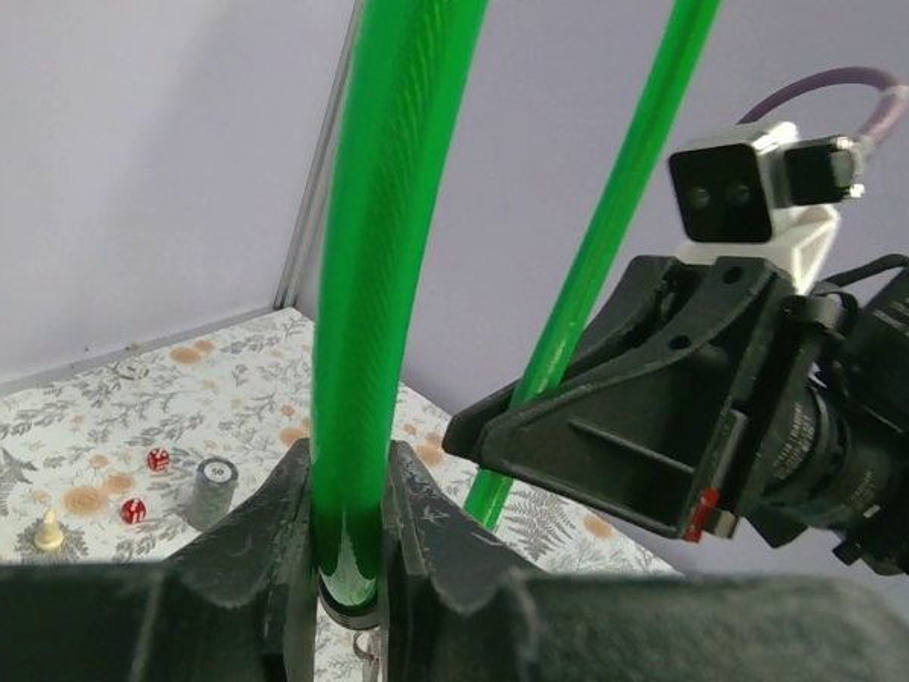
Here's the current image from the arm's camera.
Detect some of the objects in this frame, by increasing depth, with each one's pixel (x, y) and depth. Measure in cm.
- gray metal cylinder: [215, 483], 62.9 cm
- red dice: [133, 510], 63.8 cm

